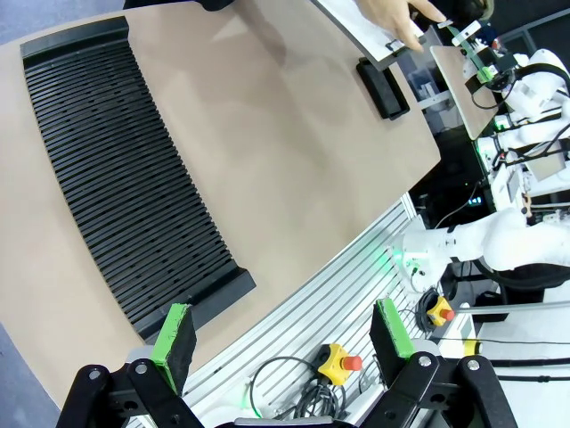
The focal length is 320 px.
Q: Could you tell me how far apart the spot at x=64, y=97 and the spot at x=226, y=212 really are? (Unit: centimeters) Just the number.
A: 31.2
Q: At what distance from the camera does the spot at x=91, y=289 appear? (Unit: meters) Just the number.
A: 0.362
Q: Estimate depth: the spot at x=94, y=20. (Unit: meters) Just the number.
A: 0.409
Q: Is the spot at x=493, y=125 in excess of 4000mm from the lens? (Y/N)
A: N
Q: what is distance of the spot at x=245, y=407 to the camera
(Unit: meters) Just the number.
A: 0.608
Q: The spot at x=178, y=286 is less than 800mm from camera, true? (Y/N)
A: Y
